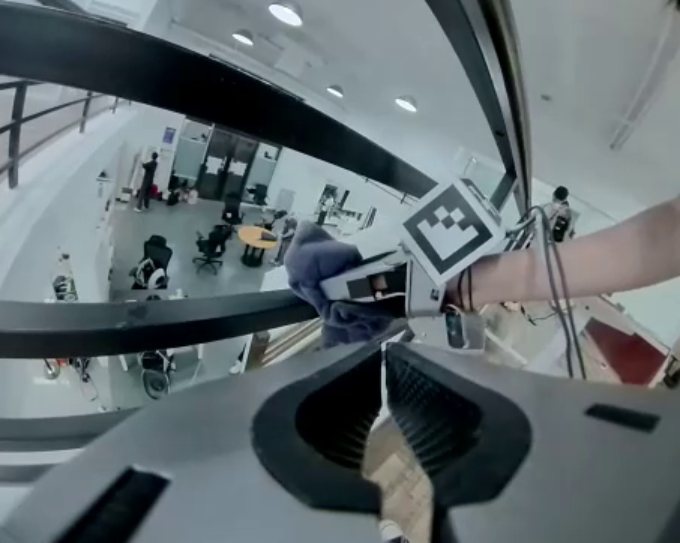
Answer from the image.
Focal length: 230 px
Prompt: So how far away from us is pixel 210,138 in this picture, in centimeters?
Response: 667.0 centimeters

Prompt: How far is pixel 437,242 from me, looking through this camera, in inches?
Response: 6.4 inches

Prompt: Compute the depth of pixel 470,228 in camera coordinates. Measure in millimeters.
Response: 152 millimeters

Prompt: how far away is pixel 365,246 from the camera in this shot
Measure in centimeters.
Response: 313.6 centimeters

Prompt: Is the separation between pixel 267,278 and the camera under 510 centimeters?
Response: yes

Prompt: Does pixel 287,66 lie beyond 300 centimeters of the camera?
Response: yes

